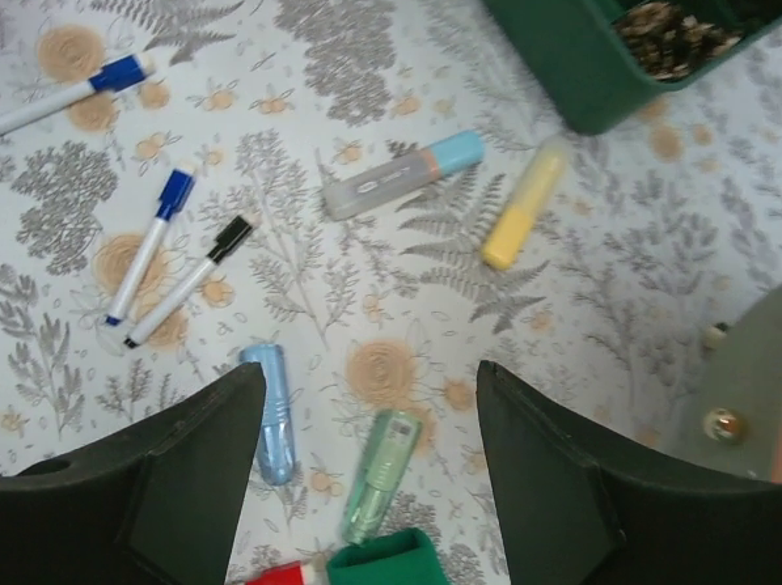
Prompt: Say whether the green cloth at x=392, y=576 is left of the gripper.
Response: No

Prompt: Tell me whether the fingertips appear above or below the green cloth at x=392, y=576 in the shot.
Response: In the shot, the fingertips are above the green cloth at x=392, y=576.

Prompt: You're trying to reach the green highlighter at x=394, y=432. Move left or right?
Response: Right, as far as I can tell.

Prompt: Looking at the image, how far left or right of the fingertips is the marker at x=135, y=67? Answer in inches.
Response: I'd say 6 in to the left.

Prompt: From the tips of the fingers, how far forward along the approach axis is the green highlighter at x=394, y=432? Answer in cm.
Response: Around 7 cm forward.

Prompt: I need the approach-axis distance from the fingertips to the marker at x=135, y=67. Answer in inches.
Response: Estimated 10 in.

